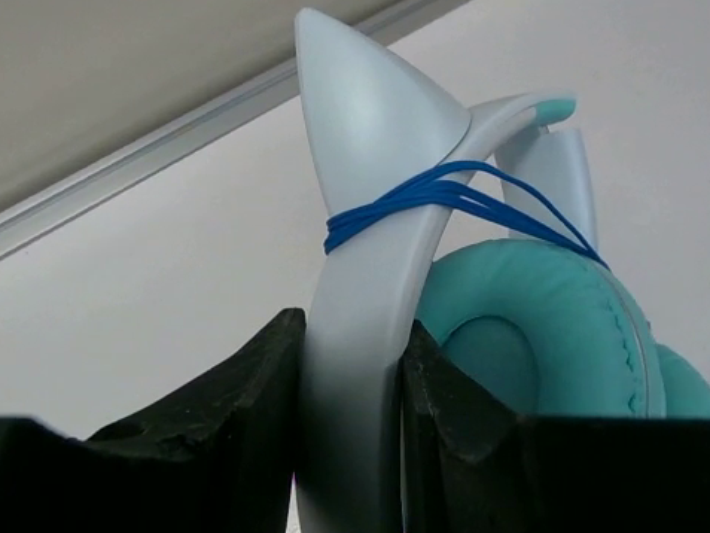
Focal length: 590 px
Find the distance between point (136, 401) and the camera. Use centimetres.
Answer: 44.4
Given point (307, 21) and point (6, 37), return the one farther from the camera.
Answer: point (6, 37)
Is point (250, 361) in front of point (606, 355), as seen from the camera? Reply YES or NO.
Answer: YES
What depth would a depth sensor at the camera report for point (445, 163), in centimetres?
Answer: 13.5
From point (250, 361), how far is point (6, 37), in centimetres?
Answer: 40.1
